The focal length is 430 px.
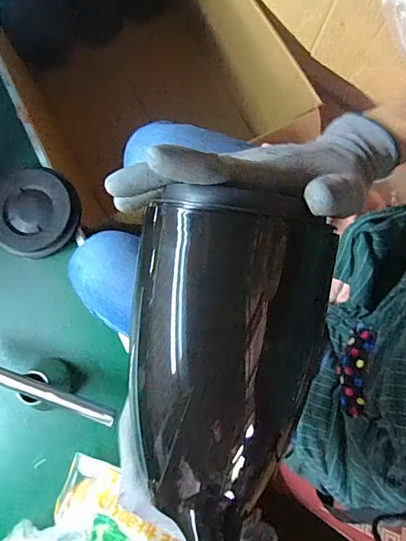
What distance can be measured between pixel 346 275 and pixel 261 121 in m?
0.514

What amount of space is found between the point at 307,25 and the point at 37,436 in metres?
0.710

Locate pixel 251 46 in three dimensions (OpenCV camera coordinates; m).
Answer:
(0.090, -0.414, 0.770)

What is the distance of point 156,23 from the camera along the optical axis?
97.5 centimetres

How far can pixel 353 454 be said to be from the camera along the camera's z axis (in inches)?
17.42

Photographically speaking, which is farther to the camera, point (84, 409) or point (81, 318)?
point (81, 318)

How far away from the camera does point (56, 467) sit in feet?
1.803

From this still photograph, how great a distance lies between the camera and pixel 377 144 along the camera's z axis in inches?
12.25

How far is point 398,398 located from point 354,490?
0.128 m

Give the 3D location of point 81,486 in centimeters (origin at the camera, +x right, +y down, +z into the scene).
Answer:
(-14.0, 24.7, 51.7)

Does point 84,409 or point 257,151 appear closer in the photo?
point 257,151

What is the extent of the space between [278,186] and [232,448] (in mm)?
216

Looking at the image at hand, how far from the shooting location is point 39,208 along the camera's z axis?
1.854 feet

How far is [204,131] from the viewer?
0.504m

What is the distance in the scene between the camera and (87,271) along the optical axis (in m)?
0.466

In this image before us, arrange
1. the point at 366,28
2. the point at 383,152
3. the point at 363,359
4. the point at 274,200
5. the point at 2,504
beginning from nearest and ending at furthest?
the point at 274,200
the point at 383,152
the point at 363,359
the point at 2,504
the point at 366,28

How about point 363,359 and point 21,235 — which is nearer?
point 363,359

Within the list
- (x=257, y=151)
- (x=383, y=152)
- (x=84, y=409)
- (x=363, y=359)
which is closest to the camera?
(x=257, y=151)

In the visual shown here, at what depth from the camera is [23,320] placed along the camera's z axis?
57.5cm

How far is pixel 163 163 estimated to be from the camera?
0.742ft

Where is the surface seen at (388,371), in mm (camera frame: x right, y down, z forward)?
(173, 93, 410)

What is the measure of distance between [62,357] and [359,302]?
0.368m

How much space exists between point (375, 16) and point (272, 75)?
22.0 centimetres
